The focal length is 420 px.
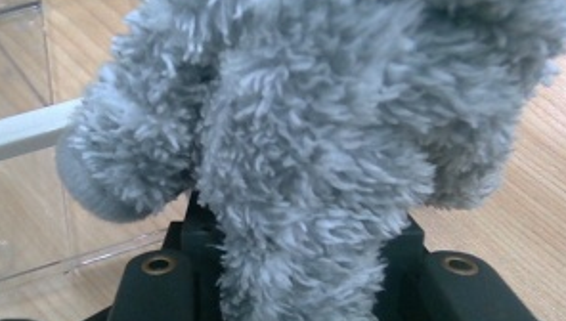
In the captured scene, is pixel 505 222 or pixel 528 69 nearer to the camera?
pixel 528 69

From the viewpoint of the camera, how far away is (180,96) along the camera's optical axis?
73mm

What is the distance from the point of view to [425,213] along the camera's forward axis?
0.582 ft

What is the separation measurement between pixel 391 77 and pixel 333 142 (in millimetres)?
13

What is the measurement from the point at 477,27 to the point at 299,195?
0.119 ft

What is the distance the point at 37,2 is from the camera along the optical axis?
0.229 metres

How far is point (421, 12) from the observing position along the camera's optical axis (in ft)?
0.209

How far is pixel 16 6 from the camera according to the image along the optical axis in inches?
8.96

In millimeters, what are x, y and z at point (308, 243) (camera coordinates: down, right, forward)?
(14, 4, 70)

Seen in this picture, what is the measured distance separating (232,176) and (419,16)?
38 millimetres

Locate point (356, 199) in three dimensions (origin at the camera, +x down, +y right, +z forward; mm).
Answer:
(6, 12, 69)

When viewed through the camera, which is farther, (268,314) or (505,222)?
(505,222)

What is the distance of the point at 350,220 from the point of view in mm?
70

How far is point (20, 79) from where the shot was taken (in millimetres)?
204

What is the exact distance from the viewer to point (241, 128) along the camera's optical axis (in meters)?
0.068

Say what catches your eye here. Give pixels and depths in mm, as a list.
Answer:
- grey fluffy cloth (320, 136): 66 mm

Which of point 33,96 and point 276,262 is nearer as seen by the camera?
point 276,262

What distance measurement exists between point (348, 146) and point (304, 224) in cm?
1.5
